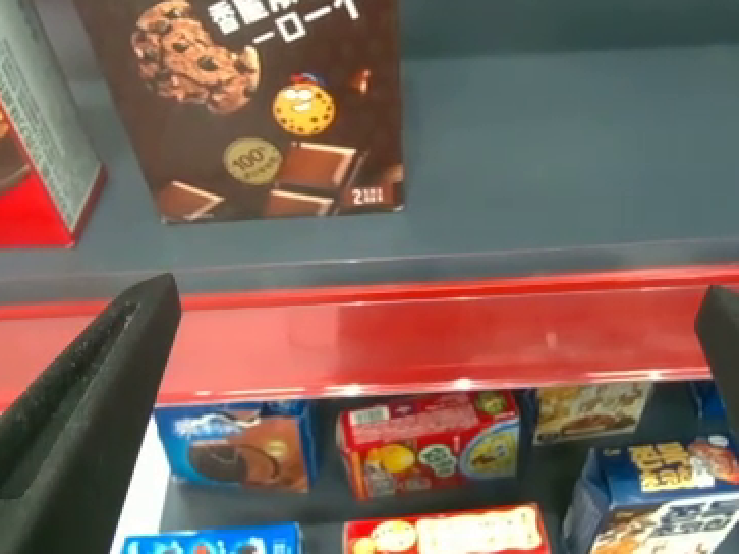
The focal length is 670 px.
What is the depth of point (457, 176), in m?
0.244
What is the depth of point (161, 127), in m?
0.199
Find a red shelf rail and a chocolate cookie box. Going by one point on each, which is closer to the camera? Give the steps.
Red shelf rail: at (328, 343), depth ≈ 21.5 cm
Chocolate cookie box: at (247, 51), depth ≈ 18.3 cm
Compare the depths: 18.3 < 21.5
Closer: chocolate cookie box
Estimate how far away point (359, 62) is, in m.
0.189
